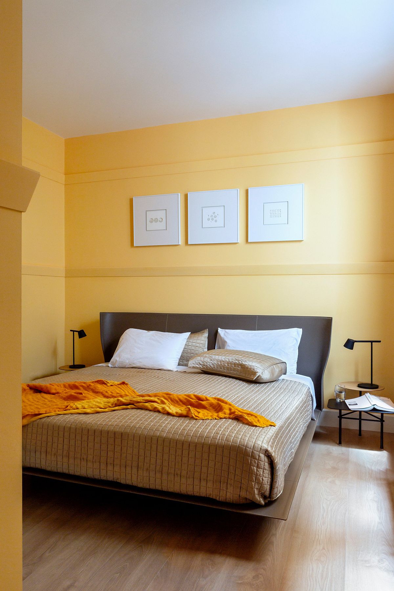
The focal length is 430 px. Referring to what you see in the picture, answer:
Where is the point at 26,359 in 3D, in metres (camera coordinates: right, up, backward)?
(-1.71, -0.64, -4.33)

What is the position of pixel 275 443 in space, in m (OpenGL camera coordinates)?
(0.39, -0.73, -2.14)

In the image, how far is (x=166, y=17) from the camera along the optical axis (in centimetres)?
274

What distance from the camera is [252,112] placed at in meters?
4.17

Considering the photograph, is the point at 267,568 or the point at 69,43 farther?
the point at 69,43

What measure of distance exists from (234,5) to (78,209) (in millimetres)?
2850

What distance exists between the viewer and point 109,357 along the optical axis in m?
4.54

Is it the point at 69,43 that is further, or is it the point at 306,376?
the point at 306,376

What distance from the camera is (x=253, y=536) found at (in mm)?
2119

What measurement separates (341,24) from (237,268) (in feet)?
6.99

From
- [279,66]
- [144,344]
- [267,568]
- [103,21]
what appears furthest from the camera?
[144,344]

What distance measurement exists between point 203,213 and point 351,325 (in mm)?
1772

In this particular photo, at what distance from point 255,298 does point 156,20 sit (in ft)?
7.97

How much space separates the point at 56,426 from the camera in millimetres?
2363

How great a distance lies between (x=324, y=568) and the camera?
1.88 metres

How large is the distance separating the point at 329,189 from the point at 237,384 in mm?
2032

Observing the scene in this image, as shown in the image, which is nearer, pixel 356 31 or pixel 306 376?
pixel 356 31

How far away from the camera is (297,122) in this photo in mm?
4043

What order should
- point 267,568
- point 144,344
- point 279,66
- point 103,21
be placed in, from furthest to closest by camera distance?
1. point 144,344
2. point 279,66
3. point 103,21
4. point 267,568

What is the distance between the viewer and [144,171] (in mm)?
4586

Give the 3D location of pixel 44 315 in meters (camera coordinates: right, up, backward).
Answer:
(-1.63, -0.22, -4.61)

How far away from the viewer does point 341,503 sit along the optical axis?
2.47 metres

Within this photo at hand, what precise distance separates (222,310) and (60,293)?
1899 mm
